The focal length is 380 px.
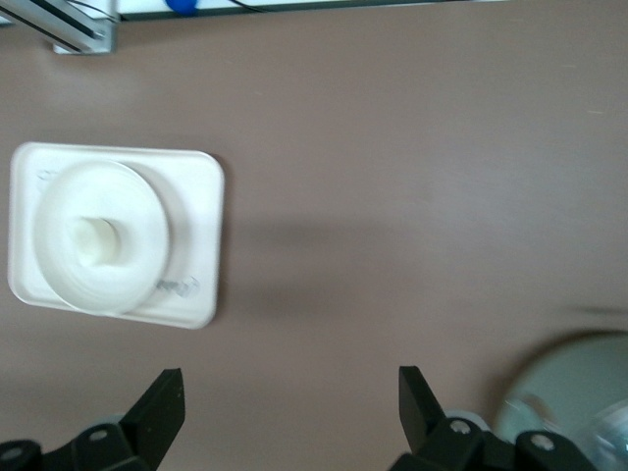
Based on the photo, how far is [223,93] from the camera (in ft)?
1.52

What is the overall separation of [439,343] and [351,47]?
35.4cm

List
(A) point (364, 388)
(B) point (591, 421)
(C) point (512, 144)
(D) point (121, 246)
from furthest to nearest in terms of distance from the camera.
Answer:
(D) point (121, 246)
(A) point (364, 388)
(C) point (512, 144)
(B) point (591, 421)

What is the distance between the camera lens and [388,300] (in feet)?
1.45

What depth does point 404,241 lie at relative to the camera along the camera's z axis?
0.43 meters

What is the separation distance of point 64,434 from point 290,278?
0.41 m

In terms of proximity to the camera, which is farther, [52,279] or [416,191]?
[52,279]

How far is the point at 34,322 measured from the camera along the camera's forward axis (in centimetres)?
53.6

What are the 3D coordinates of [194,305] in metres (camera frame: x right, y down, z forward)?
(-0.155, 0.087, 0.482)

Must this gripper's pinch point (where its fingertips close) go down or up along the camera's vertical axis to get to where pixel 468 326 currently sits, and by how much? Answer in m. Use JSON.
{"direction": "down", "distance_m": 0.041}

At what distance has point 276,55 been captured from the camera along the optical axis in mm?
450

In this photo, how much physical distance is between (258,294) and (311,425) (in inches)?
6.85

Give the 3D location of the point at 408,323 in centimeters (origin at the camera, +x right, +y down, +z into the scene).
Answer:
(10.6, 9.9, 43.8)

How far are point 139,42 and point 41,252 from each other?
305 millimetres

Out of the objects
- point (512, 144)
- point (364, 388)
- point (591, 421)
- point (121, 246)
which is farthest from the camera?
point (121, 246)

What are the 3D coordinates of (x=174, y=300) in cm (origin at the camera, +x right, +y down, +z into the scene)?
(-18.3, 8.2, 48.7)

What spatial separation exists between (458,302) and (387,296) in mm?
80

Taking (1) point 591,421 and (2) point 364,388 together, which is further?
(2) point 364,388

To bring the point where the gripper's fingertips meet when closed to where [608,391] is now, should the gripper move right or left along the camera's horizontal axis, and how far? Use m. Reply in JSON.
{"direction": "right", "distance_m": 0.247}

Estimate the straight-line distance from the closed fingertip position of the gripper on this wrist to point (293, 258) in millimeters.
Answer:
298

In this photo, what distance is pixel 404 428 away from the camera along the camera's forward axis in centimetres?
13.9

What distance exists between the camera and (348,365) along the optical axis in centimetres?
45.4

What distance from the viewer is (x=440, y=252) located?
42.7cm

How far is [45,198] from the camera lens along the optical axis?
504mm

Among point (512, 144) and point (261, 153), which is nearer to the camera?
point (512, 144)

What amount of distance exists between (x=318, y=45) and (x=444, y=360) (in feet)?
1.29

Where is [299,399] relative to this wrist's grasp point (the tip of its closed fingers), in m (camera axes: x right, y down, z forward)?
(-0.010, 0.141, 0.304)
